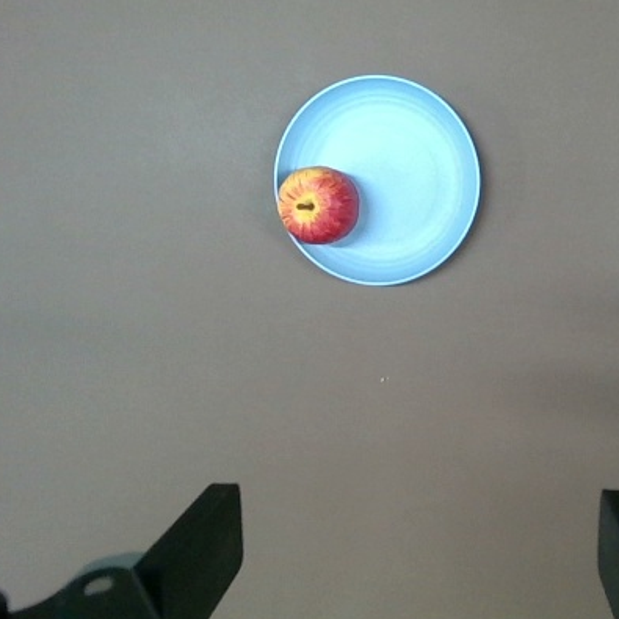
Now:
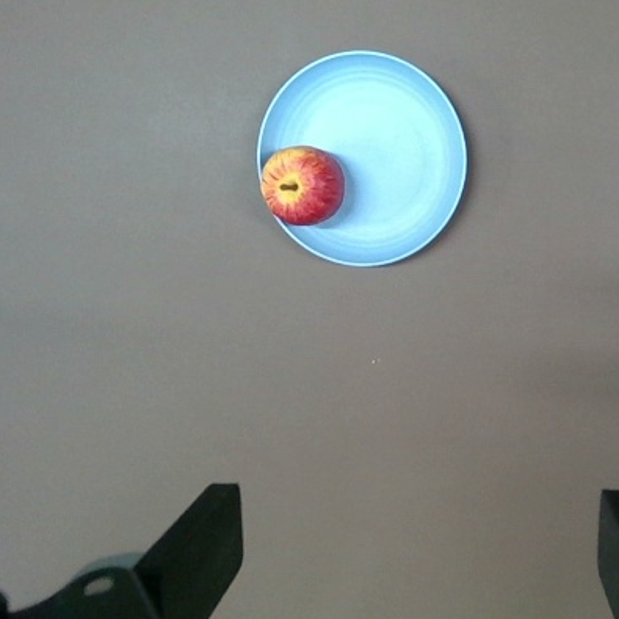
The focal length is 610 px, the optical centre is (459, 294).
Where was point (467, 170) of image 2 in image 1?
[480, 193]
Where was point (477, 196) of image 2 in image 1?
[489, 219]
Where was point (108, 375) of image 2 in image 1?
[118, 388]
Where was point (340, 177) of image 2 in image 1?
[356, 198]
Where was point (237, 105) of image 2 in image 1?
[255, 125]
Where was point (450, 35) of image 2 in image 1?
[466, 61]
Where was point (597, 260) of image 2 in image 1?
[606, 284]
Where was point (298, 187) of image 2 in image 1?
[314, 207]
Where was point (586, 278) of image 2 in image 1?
[595, 301]
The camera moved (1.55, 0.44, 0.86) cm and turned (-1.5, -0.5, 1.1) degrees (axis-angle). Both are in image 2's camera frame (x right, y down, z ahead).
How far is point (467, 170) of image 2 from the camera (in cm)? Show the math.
In image 1: (480, 193)
Lens distortion: small
Corrected for the turn = (480, 193) rotated by (1.5, 0.5, -1.1) degrees = (483, 176)
Parallax in x = 483 - 467 = 16 px
Pixels from centre = 483 - 459 = 24 px
Depth = (focal length * move right - pixels from centre * move ahead) / parallax = (610 * 1.55 - 24 * 0.86) / 16 = (945.5 - 20.64) / 16 = 924.86 / 16 = 57.8 cm
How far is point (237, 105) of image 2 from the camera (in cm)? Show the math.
In image 1: (255, 125)
Lens distortion: small
Corrected for the turn = (255, 125) rotated by (1.5, 0.5, -1.1) degrees = (256, 112)
Parallax in x = 256 - 237 = 19 px
Pixels from centre = 256 - 459 = -203 px
Depth = (focal length * move right - pixels from centre * move ahead) / parallax = (610 * 1.55 - (-203) * 0.86) / 19 = (945.5 - (-174.58)) / 19 = 1120.08 / 19 = 59.0 cm
